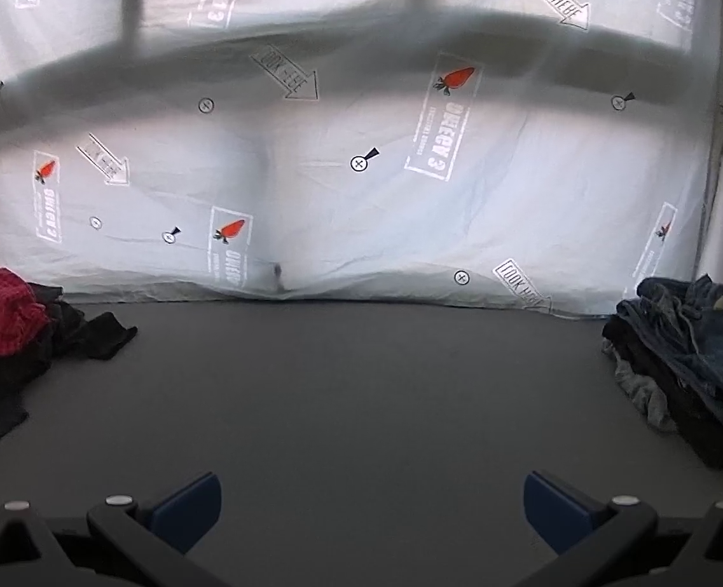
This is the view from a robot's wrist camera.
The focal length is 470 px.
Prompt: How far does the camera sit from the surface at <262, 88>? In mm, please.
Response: 784 millimetres

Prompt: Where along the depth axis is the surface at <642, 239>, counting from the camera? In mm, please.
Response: 830 millimetres

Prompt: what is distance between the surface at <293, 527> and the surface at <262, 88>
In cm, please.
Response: 70.6 centimetres

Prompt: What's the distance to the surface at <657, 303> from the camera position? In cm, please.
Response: 65.0 centimetres

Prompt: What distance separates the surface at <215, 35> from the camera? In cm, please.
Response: 74.9 centimetres

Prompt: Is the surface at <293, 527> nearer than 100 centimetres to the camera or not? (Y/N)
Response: Y

